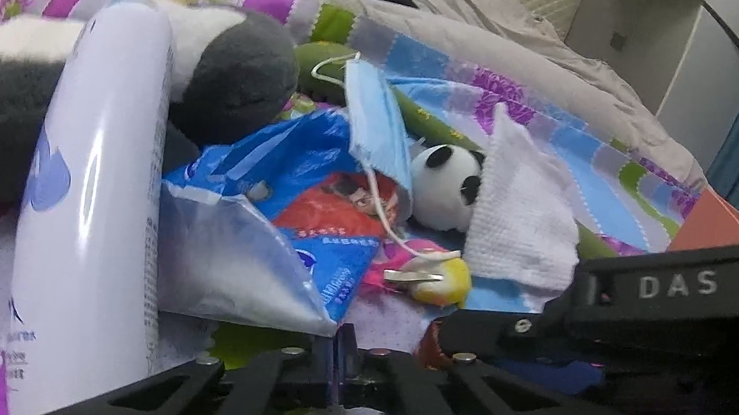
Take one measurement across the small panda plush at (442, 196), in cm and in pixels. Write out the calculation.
Real size ≈ 5.4 cm
Opposite edges: (437, 230), (450, 145)
Size in the image = √((450 − 437)² + (230 − 145)²) = 86 px
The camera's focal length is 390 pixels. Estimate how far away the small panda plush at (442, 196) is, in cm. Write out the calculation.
Distance = focal length × real size / size in the image = 390 × 5.4 / 86 = 24.5 cm
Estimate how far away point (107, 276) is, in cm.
10.7
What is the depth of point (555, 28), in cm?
144.7
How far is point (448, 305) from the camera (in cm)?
20.0
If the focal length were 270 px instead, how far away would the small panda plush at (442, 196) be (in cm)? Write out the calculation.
Distance = focal length × real size / size in the image = 270 × 5.4 / 86 = 17.0 cm
